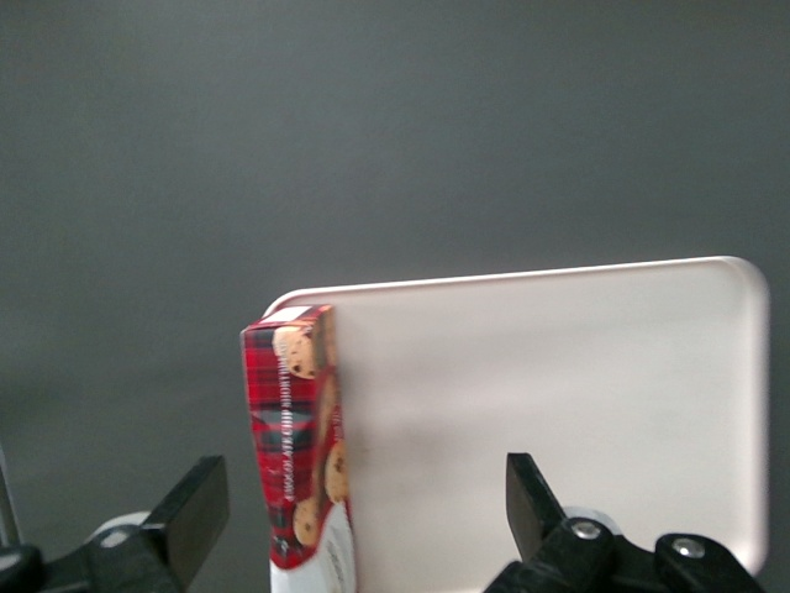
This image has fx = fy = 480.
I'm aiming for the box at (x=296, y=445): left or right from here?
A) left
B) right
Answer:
A) left
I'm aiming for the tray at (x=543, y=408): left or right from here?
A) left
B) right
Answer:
B) right
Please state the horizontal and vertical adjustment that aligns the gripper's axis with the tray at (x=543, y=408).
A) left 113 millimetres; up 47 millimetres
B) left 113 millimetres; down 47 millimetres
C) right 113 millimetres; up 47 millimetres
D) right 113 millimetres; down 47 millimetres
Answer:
D) right 113 millimetres; down 47 millimetres
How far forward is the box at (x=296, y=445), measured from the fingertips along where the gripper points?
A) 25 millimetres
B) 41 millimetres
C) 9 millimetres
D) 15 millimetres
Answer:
B) 41 millimetres
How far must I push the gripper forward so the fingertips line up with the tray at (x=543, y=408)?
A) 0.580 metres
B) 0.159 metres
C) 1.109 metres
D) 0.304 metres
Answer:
B) 0.159 metres
